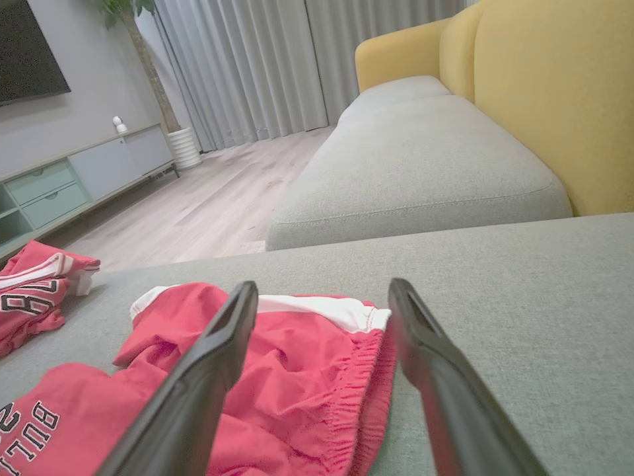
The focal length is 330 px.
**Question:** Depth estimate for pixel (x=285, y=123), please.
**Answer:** 3.88 meters.

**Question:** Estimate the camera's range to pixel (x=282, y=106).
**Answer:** 3.80 meters.

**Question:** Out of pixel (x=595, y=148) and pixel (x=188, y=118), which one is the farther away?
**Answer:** Pixel (x=188, y=118).

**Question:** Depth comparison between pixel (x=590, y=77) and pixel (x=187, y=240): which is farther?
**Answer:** Pixel (x=187, y=240).

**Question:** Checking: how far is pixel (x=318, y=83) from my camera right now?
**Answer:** 3.63 meters.

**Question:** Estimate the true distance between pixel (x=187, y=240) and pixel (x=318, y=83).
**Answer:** 2.68 meters.

